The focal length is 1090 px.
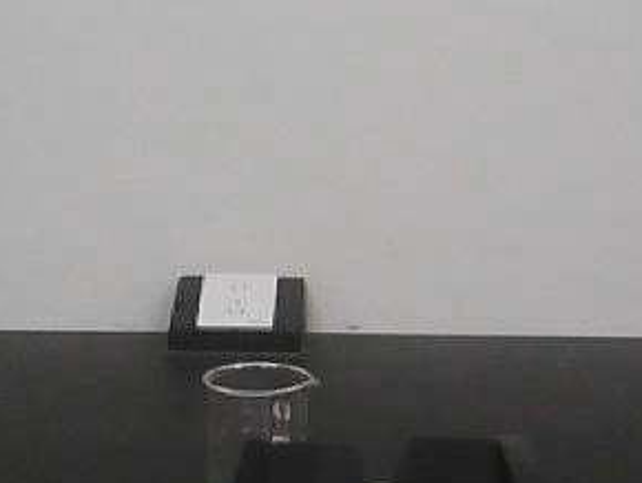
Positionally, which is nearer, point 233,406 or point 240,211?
point 233,406

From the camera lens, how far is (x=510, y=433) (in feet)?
3.049

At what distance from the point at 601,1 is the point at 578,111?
0.407 ft

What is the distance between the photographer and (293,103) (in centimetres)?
123.2

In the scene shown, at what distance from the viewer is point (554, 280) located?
4.127 ft

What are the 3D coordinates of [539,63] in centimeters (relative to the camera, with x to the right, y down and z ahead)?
(24.4, -20.0, 121.2)

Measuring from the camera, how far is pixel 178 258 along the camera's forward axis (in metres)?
1.272

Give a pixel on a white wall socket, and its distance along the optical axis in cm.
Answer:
[237, 311], 122.4 cm

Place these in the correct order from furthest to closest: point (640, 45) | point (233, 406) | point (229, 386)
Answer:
1. point (640, 45)
2. point (229, 386)
3. point (233, 406)

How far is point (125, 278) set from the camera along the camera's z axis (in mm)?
1278

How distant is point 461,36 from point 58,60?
0.449 meters

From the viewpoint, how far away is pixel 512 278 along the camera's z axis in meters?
1.260

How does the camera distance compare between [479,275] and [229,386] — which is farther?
[479,275]

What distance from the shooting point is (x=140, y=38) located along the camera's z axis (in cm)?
122.6

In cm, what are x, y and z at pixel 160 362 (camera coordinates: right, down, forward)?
(-16.7, 12.6, 115.3)

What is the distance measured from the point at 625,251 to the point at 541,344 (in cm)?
14.7

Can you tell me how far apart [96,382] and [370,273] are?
1.130ft

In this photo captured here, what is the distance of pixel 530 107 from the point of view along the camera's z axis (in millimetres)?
1221
